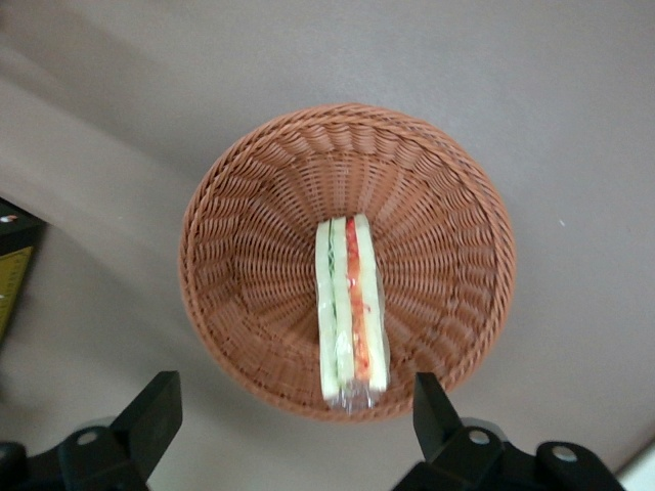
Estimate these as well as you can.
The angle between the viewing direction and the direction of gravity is 16 deg.
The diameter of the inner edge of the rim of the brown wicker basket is 0.272 metres.
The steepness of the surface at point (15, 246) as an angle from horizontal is 90 deg.
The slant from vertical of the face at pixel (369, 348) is 51 deg.
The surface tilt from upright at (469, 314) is 30 deg.
